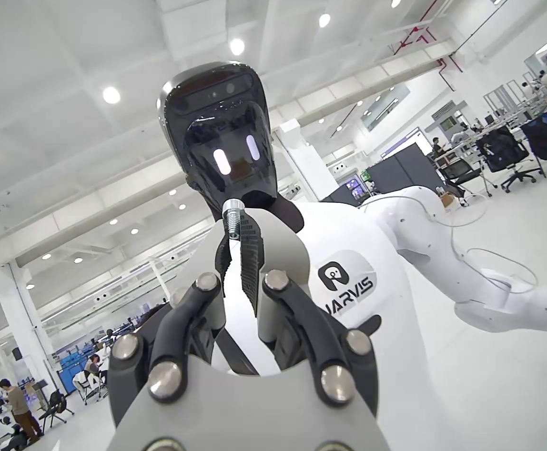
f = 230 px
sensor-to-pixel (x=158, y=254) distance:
19.9 ft.
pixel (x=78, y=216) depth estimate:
14.0 ft.
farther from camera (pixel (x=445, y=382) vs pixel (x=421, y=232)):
Pixel (x=445, y=382).
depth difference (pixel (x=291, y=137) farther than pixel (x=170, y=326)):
17.8 ft.
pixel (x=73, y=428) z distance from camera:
11.0 ft.
